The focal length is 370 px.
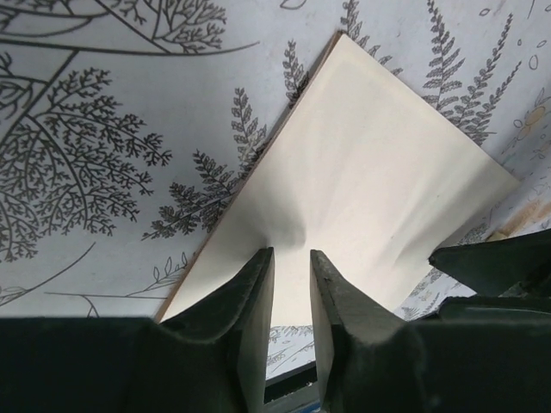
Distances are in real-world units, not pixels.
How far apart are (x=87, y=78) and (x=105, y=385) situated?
6.9cm

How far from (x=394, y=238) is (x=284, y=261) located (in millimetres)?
70

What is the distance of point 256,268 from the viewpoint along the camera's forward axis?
11.7 centimetres

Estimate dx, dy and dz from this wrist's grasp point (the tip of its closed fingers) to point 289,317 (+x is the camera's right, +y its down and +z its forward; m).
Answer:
(0.002, 0.039, 0.049)

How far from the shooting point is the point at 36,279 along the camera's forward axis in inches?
4.23

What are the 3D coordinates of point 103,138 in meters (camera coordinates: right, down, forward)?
(-0.041, -0.016, 0.090)

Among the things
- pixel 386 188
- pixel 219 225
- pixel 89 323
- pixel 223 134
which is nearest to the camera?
pixel 89 323

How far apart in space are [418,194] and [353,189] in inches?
1.84

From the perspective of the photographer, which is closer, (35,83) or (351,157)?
(35,83)

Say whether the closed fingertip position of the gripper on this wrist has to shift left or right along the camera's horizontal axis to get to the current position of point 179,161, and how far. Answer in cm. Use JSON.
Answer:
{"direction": "left", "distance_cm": 3.2}

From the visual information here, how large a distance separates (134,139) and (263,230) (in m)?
0.061

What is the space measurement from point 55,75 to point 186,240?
6.3 centimetres

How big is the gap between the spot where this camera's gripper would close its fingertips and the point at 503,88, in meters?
0.116

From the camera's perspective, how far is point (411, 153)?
5.96 inches

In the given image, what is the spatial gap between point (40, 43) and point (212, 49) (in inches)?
1.34

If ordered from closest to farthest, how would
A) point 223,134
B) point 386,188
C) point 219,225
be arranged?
point 223,134 → point 219,225 → point 386,188

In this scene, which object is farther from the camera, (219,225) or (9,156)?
(219,225)

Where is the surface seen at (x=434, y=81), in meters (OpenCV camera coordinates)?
(0.057, -0.045, 0.130)

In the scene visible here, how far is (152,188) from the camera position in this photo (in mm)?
106

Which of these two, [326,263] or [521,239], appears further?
[521,239]

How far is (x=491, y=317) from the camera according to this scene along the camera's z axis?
0.181 m

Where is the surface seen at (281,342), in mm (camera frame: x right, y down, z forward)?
(4, 80, 217)

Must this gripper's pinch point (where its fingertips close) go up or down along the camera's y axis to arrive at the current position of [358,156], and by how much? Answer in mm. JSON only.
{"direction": "up", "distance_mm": 39}

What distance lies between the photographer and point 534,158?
21.5cm

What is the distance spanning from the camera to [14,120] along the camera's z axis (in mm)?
79

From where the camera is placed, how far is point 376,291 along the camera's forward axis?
0.233 metres

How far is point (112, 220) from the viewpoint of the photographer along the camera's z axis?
106mm
